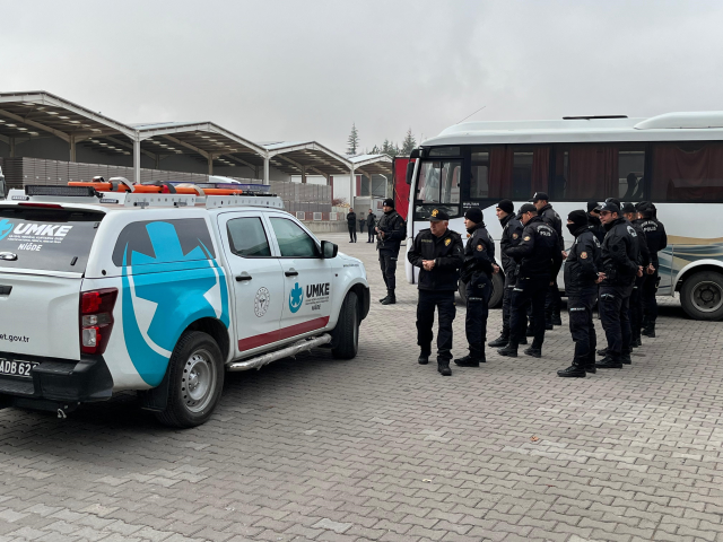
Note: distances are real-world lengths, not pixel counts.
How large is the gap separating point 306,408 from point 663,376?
4.19 meters

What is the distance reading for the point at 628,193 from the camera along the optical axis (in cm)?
1257

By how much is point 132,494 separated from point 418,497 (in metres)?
1.79

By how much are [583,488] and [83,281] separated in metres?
3.63

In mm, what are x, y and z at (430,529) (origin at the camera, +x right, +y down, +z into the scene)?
(389, 1444, 3936)

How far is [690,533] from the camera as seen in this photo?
3.90 meters

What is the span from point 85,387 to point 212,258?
1.67 meters

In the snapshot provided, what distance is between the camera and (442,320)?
7902mm

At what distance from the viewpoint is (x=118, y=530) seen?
388 centimetres

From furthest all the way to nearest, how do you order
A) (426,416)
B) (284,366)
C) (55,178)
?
(55,178), (284,366), (426,416)

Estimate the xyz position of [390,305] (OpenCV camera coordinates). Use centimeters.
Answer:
(56, 67, 1366)

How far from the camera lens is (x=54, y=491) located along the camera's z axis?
14.5ft

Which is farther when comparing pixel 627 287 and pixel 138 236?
pixel 627 287

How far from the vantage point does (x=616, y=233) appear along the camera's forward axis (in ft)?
26.8

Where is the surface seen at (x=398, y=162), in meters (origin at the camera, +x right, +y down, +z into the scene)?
(1.15, -3.40, 21.95)

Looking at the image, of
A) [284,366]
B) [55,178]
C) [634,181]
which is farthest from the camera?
[55,178]

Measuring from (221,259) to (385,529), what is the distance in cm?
303

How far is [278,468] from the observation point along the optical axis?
16.1 feet

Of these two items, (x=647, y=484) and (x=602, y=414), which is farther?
(x=602, y=414)

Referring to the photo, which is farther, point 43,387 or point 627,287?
point 627,287

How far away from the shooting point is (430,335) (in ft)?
27.1

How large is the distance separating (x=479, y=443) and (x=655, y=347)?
5.35m

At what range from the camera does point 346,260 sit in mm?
8531
